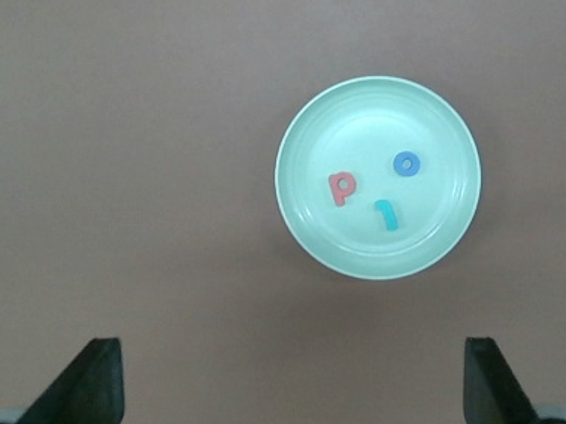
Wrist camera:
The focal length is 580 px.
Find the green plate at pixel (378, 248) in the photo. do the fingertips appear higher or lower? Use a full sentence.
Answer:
The fingertips are lower in the photo.
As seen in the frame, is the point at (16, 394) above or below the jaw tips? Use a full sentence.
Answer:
The point at (16, 394) appears below the jaw tips in the frame.
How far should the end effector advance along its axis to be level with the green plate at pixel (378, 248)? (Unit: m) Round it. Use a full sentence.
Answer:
In the pointing direction, the distance still to close between the jaws and the green plate at pixel (378, 248) is 0.40 meters.
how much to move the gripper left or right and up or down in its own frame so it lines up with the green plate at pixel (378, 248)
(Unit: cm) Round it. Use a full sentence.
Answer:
To line the gripper up with the green plate at pixel (378, 248) in its own frame, it should move 6 centimeters to the right and 9 centimeters down.
